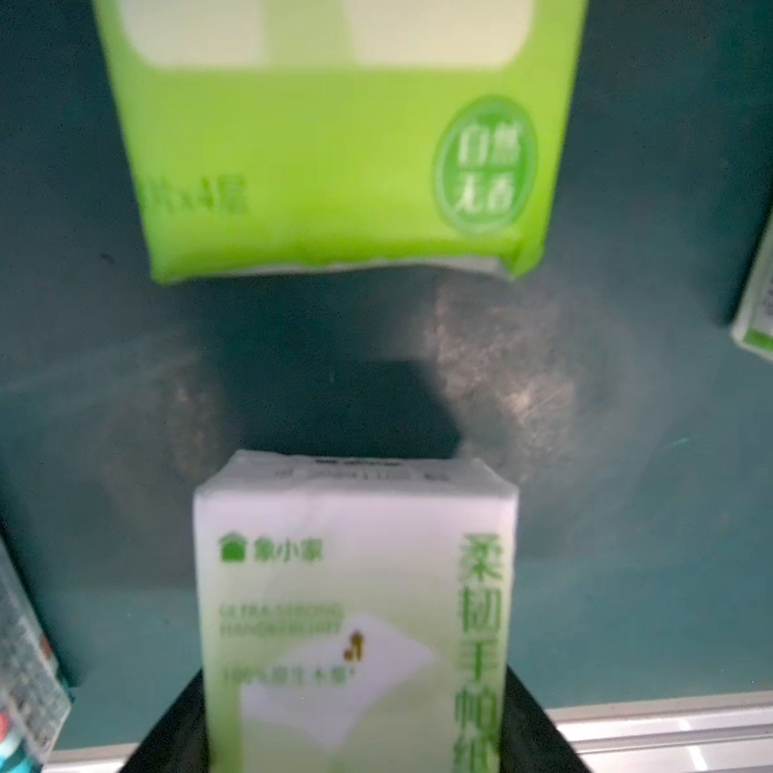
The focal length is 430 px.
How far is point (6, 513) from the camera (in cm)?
9.8
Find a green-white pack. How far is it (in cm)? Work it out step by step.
Position in the image: (355, 616)
Opposite edges: (200, 612), (509, 612)
Apparent size = 509 - 200 = 309 px
Physical size ≈ 4.8 cm
Distance = focal length · physical size / apparent size = 430 · 4.8 / 309 = 6.7 cm
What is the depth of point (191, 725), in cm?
7.3
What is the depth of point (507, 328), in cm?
8.6
